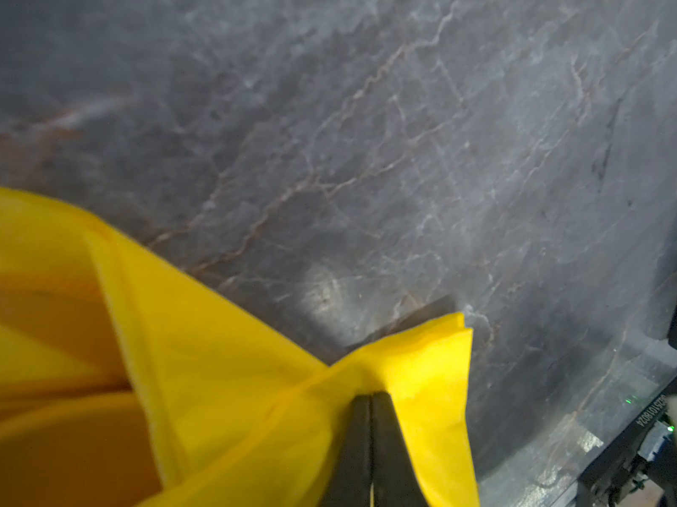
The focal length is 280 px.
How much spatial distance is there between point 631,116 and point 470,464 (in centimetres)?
15.4

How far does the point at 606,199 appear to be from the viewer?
4.62 inches

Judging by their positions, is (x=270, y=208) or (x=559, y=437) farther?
(x=559, y=437)

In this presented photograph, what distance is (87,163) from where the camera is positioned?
0.183 feet

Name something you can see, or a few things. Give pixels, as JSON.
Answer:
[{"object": "napkin", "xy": [226, 351]}]

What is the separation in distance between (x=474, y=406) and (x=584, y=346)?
84 millimetres

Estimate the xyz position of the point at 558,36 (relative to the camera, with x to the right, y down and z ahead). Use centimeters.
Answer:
(6.9, -6.4, 8.2)

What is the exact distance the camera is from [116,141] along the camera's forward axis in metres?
0.056

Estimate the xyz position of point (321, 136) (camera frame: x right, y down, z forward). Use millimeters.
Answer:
(-4, -26, 68)

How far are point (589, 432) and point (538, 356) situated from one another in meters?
0.129

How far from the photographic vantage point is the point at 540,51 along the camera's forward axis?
0.082 meters

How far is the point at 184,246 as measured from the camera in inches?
2.56

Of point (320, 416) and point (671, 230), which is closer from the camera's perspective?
point (320, 416)

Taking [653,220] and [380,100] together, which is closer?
[380,100]

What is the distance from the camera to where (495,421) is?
13.7cm

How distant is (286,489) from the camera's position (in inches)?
3.22

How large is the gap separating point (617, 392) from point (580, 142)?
0.668ft

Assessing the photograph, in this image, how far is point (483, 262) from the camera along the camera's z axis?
0.329 feet
